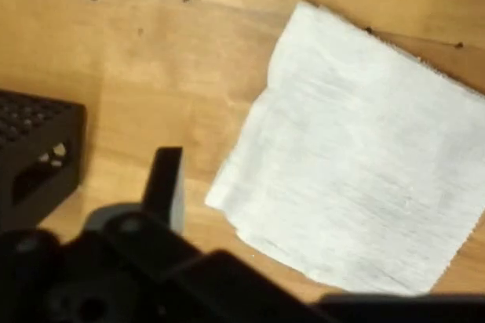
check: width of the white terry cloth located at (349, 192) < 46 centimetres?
yes
